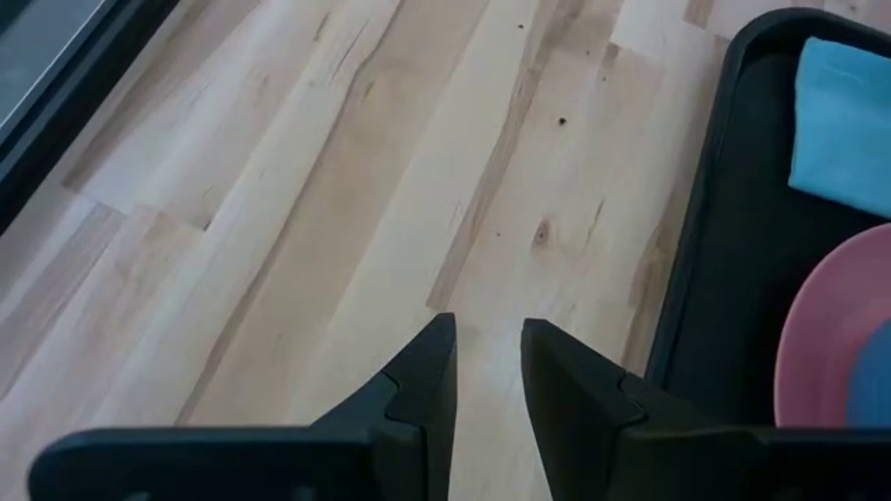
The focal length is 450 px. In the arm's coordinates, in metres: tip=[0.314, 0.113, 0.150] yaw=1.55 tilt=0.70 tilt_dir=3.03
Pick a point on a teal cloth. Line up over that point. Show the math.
Teal cloth: pixel (842, 82)
Spot straight below the gripper: (449, 382)
Error right in the picture ≈ 0.269 m
Error up in the picture ≈ 0.197 m
Picture right, in the arm's axes = (cos(yaw), sin(yaw)) = (cos(1.55), sin(1.55)) = (0.021, 1.000)
Picture up, in the arm's axes = (-sin(yaw), cos(yaw)) = (-1.000, 0.021)
Move = error right × picture right + error up × picture up = 0.269 × (0.021, 1.000) + 0.197 × (-1.000, 0.021) = (-0.191, 0.273) m
Goal = tip + move = (0.314, 0.113) + (-0.191, 0.273) = (0.123, 0.386) m
Length of the move = √((-0.191)² + 0.273²) = 0.333 m
Lined up before the move (within 0.02 m)? 0.333 ≥ 0.02, so no
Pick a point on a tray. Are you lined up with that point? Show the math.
Tray: pixel (762, 230)
Spot straight below the gripper: (449, 382)
Error right in the picture ≈ 0.202 m
Error up in the picture ≈ 0.093 m
Picture right, in the arm's axes = (cos(yaw), sin(yaw)) = (cos(1.55), sin(1.55)) = (0.021, 1.000)
Picture up, in the arm's axes = (-sin(yaw), cos(yaw)) = (-1.000, 0.021)
Move = error right × picture right + error up × picture up = 0.202 × (0.021, 1.000) + 0.093 × (-1.000, 0.021) = (-0.089, 0.204) m
Goal = tip + move = (0.314, 0.113) + (-0.089, 0.204) = (0.225, 0.317) m
Length of the move = √((-0.089)² + 0.204²) = 0.223 m
Lined up (within 0.02 m)? 0.223 ≥ 0.02, so no
